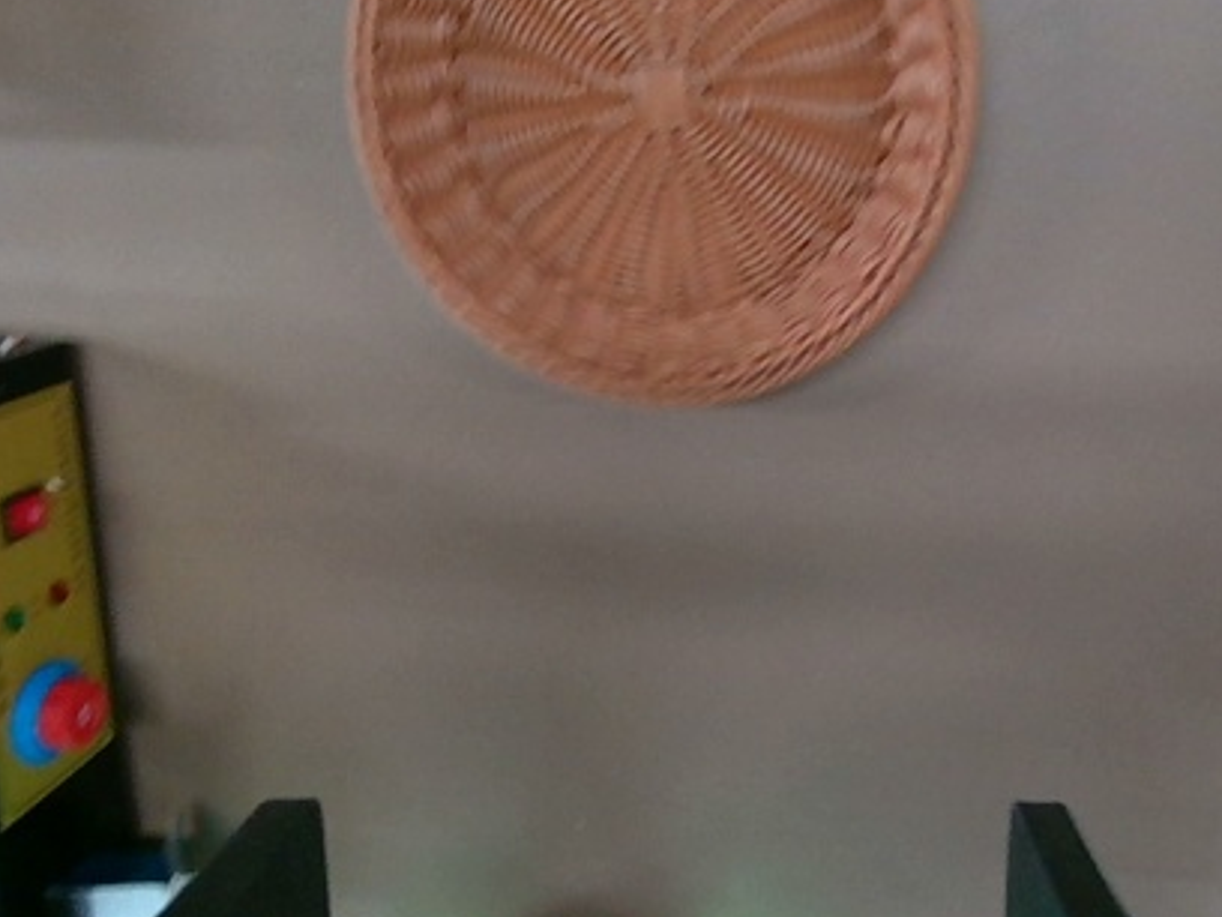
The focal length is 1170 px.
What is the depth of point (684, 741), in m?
0.693
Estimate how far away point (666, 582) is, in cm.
66.4
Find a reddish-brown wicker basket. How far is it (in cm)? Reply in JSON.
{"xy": [666, 28], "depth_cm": 56.6}
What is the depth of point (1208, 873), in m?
0.681
